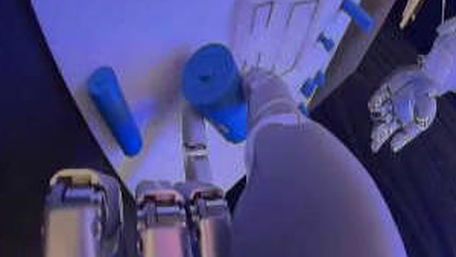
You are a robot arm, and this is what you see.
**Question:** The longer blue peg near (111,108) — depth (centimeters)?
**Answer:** I'd say 8.4 centimeters.

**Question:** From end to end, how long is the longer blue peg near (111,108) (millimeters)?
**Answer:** Probably 43 millimeters.

